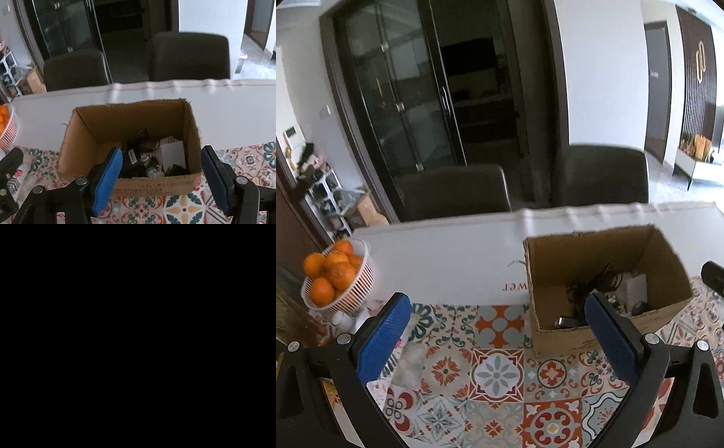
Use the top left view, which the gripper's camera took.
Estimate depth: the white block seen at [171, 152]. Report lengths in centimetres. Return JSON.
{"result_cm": 32.4}

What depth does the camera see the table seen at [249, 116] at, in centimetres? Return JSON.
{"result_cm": 41.3}

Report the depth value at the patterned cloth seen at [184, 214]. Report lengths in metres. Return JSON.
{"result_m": 0.278}

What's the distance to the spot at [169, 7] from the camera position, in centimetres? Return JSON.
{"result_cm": 111.4}

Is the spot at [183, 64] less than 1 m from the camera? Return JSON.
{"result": true}

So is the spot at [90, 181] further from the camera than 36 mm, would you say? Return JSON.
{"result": true}

